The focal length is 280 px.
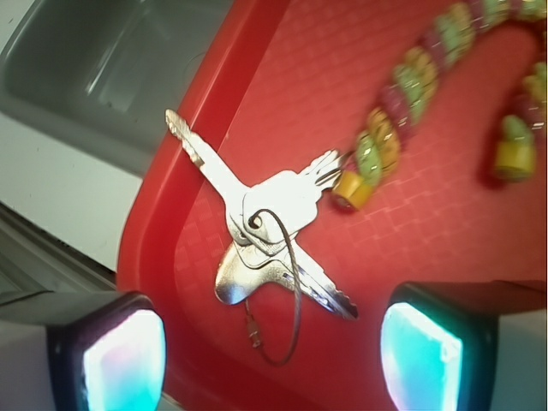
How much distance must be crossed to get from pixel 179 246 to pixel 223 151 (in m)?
0.046

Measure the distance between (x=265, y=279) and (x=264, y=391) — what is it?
42mm

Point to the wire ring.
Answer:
(282,325)

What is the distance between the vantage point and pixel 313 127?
0.398 ft

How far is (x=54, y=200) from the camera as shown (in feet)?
0.491

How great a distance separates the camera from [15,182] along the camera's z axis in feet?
0.515

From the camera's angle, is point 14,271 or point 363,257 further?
point 14,271

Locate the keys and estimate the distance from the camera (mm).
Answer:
[265, 223], 110 mm

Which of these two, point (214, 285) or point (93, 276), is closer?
point (214, 285)

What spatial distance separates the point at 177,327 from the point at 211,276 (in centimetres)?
2.4

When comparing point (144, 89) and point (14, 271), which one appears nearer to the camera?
point (14, 271)

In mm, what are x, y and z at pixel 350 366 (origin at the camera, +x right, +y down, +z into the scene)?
(34, 60, 105)

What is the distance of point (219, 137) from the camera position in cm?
12.7

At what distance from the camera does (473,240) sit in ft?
0.340

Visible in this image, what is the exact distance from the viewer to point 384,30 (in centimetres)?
12.3

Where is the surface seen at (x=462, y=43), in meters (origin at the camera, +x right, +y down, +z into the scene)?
(0.080, -0.066, 0.102)

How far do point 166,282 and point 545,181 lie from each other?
0.525ft

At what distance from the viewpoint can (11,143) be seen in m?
0.163

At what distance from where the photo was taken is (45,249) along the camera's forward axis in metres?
0.141
